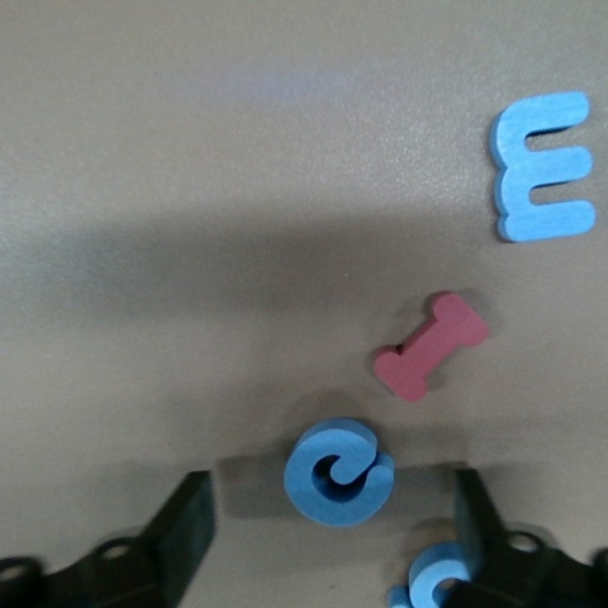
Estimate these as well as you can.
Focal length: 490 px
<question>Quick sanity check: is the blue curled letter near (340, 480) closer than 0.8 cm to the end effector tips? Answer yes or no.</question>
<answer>No.</answer>
